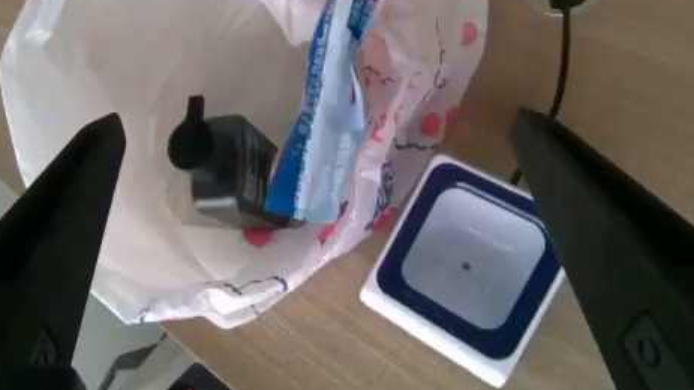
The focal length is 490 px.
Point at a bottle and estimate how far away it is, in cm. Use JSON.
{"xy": [219, 147], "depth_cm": 29.8}
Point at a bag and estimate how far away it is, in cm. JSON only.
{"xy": [146, 29], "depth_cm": 39.1}
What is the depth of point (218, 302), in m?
0.294
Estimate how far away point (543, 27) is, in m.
0.383
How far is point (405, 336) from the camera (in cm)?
34.0
